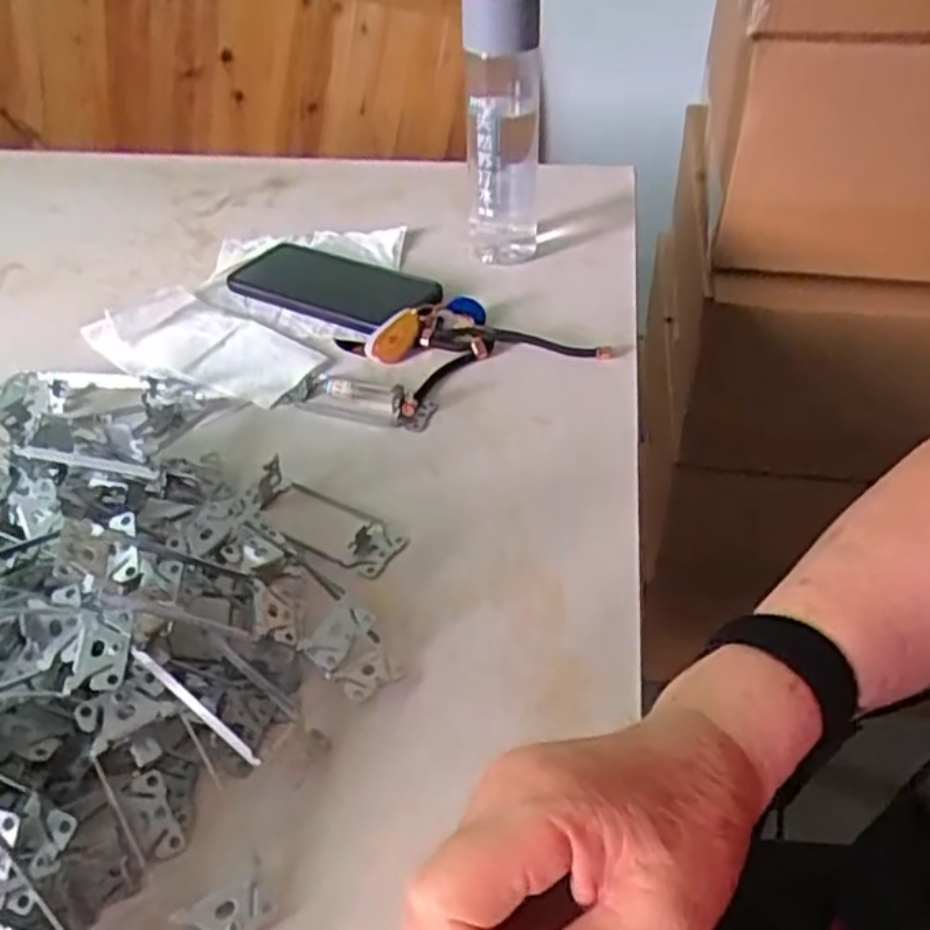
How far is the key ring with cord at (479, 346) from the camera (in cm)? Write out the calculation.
Edges: (403, 411), (611, 349)
Real size: about 15.4 cm
Size in pixels = sqrt((611 - 403)^2 + (411 - 349)^2) = 217 px
Focal length: about 830 px
Depth = focal length * real size / size in pixels = 830 * 15.4 / 217 = 58.9 cm
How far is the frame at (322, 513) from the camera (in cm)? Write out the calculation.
Edges: (257, 483), (389, 563)
Real size: about 8.5 cm
Size in pixels = sqrt((389 - 257)^2 + (563 - 483)^2) = 154 px
Depth = focal length * real size / size in pixels = 830 * 8.5 / 154 = 45.8 cm
